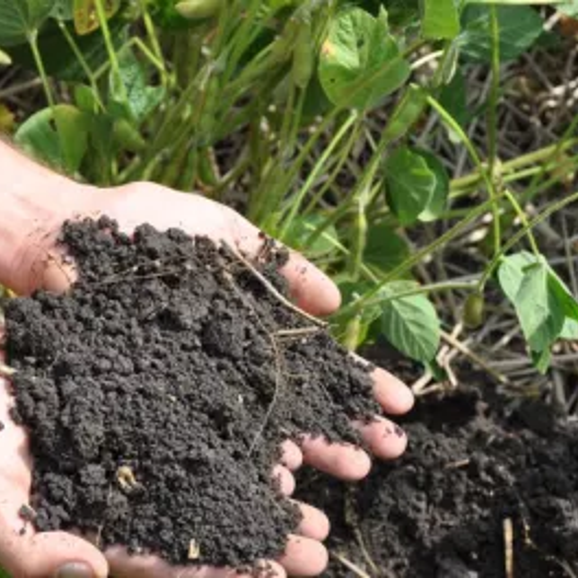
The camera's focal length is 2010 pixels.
(1) If I'm looking through this camera, how far away is the green leaf at <539, 303>? Round it. Tell me briefly.
Solution: Maybe 97 cm.
(2) Between the point at <572, 235> and the point at <53, 469>, what's closest to the camera? Answer in a sentence.
Solution: That would be the point at <53, 469>.
(3) Estimate how far from the lens the point at <33, 274> is. Round it. Tell me briefly.
Solution: Around 101 cm.
